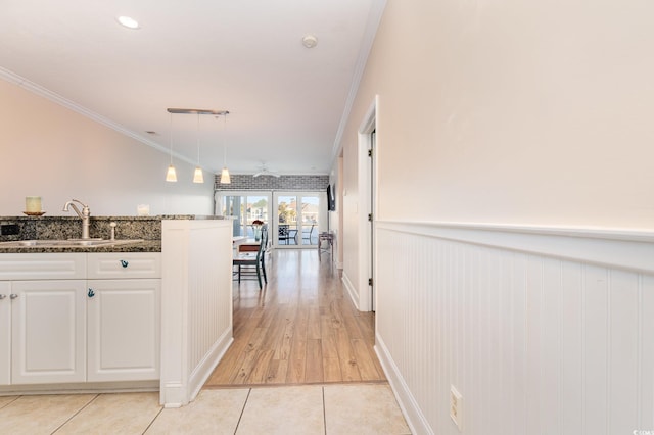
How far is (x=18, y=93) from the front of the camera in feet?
9.91

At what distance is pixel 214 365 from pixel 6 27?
10.3 ft

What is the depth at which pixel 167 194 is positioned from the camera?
627 cm

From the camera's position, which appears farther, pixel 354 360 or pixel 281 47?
pixel 281 47

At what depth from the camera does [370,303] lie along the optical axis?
312 cm

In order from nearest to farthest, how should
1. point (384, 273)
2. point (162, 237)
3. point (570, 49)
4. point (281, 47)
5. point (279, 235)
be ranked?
point (570, 49) → point (162, 237) → point (384, 273) → point (281, 47) → point (279, 235)

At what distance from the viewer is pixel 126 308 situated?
163 centimetres

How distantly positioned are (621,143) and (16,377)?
2754 millimetres

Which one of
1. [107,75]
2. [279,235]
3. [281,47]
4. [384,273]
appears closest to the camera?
[384,273]

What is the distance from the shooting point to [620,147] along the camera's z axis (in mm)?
486

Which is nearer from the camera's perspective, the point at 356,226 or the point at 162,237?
the point at 162,237

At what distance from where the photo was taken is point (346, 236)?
14.1 ft

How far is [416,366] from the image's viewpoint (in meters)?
1.35

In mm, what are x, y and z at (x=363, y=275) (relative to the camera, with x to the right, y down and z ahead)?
(397, 632, 3076)

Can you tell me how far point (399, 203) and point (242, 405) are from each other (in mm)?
1453

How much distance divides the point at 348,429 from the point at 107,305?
1.50m

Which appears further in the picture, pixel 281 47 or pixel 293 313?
pixel 293 313

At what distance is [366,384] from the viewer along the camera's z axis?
1.75 meters

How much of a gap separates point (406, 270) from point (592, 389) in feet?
3.26

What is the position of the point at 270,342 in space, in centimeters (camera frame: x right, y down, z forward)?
(-47, 104, 234)

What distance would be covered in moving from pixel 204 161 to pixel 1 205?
493 centimetres

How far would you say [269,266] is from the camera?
19.7 ft

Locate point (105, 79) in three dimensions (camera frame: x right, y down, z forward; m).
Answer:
(-2.43, -1.52, 3.08)
